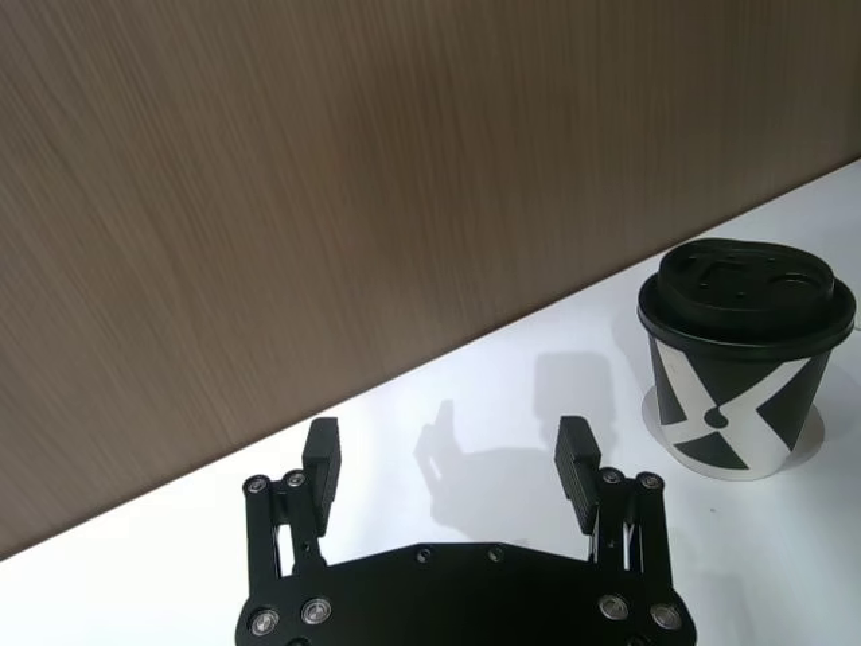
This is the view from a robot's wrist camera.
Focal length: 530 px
Measured across, the cup at column 744, row 355 comes to 3.4 inches.
The camera depth at the cup at column 744, row 355 is 8.5 inches.
